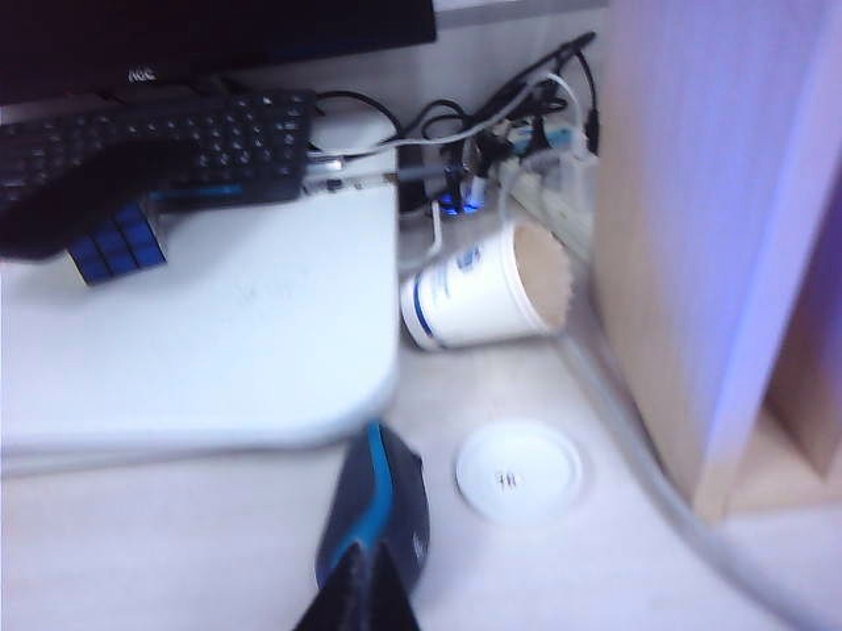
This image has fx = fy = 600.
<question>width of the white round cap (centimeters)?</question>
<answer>7.3 cm</answer>
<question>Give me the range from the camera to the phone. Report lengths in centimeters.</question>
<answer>41.2 cm</answer>
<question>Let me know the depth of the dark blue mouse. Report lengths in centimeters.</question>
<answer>27.3 cm</answer>
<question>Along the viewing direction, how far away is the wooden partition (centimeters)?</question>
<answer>26.1 cm</answer>
